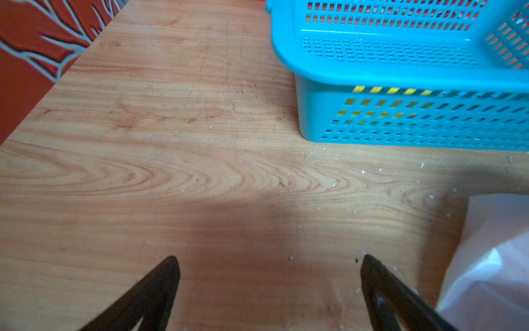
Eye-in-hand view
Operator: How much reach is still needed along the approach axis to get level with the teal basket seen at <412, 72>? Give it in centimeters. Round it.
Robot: 4
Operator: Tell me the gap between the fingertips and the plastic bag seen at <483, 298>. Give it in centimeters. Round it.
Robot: 13
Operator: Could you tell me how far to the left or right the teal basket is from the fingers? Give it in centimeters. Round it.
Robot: right by 7
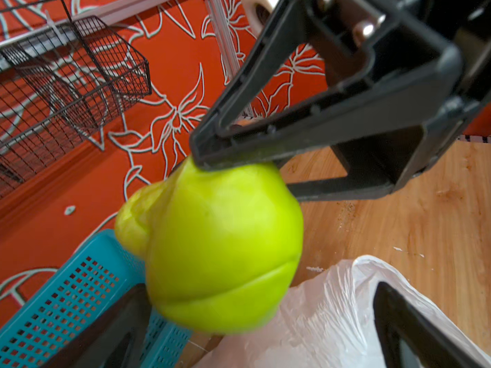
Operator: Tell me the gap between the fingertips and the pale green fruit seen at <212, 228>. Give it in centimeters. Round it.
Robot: 4
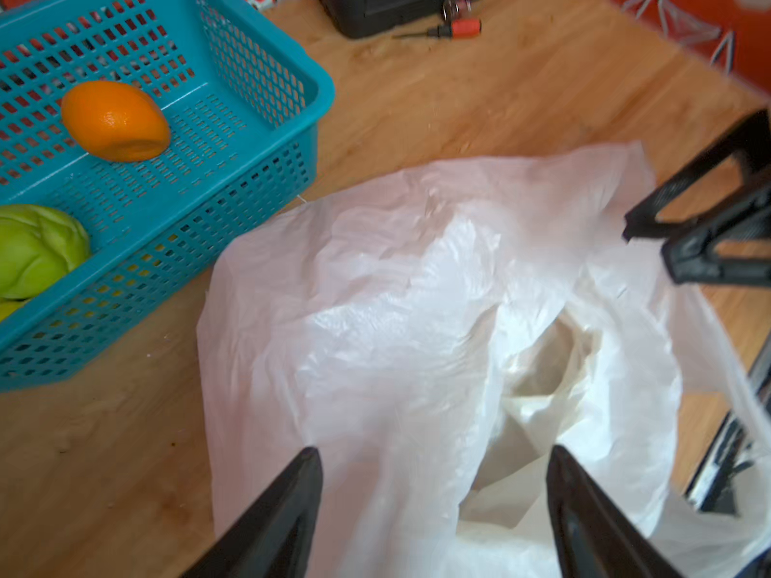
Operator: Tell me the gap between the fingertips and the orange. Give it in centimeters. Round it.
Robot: 40
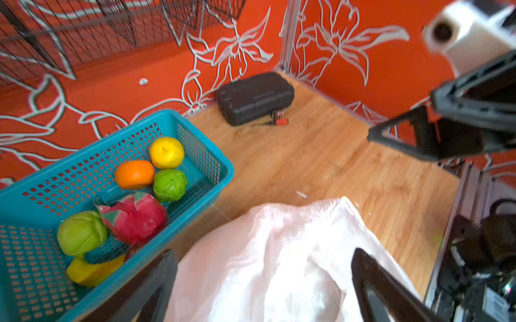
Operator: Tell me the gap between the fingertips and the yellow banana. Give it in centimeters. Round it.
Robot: 39
